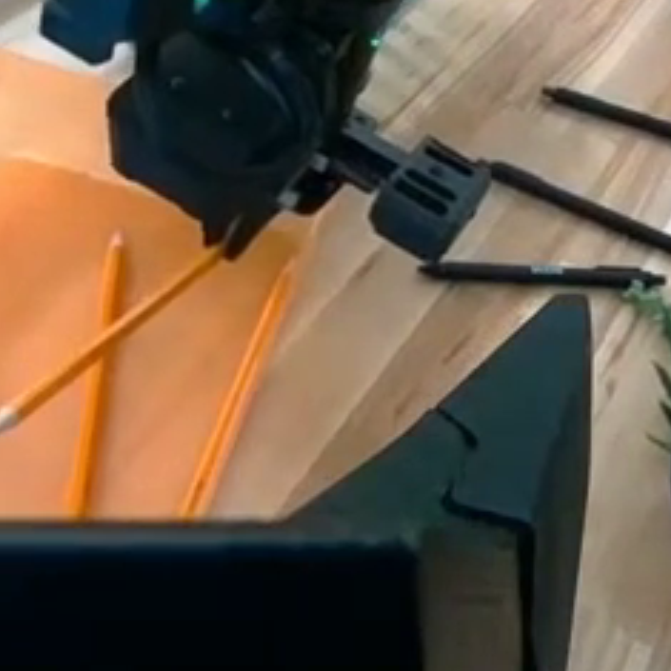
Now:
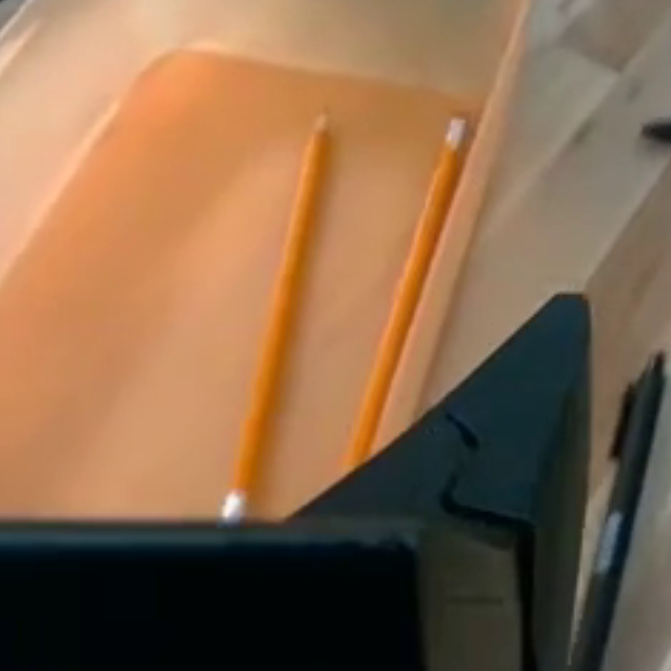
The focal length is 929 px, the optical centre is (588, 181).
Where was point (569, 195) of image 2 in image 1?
[353, 321]
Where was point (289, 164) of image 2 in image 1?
[107, 276]
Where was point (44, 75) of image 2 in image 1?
out of view
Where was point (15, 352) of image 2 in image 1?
out of view
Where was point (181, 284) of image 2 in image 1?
out of view
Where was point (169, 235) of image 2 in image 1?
out of view
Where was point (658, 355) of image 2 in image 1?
hidden
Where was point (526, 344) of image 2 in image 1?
on the gripper
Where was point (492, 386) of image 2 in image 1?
on the gripper
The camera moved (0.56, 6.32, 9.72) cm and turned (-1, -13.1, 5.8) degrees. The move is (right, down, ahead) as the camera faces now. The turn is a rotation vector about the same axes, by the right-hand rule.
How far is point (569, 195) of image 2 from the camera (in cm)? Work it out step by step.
Match in image 1: (353, 321)
Lens distortion: small
Without the rotation = (353, 321) rotated by (1, 13.1, -5.8) degrees = (584, 312)
Disparity in y = 312 - 195 = 117 px
Pixels from centre = 312 - 181 = 131 px
Depth = (focal length * move down - pixels from centre * move ahead) / disparity = (929 * 6.32 - 131 * 9.72) / 117 = (5871.28 - 1273.32) / 117 = 4597.96 / 117 = 39.3 cm
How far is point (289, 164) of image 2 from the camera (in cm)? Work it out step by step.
Match in image 1: (107, 276)
Lens distortion: small
Without the rotation = (107, 276) rotated by (1, 13.1, -5.8) degrees = (362, 286)
Disparity in y = 286 - 164 = 122 px
Pixels from centre = 286 - 181 = 105 px
Depth = (focal length * move down - pixels from centre * move ahead) / disparity = (929 * 6.32 - 105 * 9.72) / 122 = (5871.28 - 1020.6) / 122 = 4850.68 / 122 = 39.8 cm
